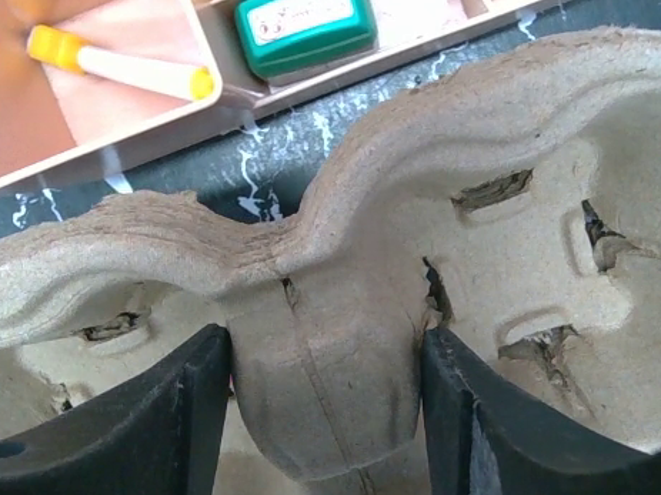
**Question:** Quick one: depth of the spot at <604, 308>? Give it in millimeters.
**Answer:** 167 mm.

**Question:** Find the real distance, not the image one, between the spot at <604, 308> and the spot at <556, 425>. Give it in millimeters.
**Answer:** 95 mm.

**Question:** Quick one: depth of the spot at <349, 228>? Give it in millimeters.
**Answer:** 126 mm.

**Question:** Tell me the distance from the viewpoint to the spot at <556, 425>. Give it in millimeters.
**Answer:** 83 mm.

**Question:** distance the spot at <554, 246> and the spot at <349, 228>
Give it in millimeters.
**Answer:** 70 mm.

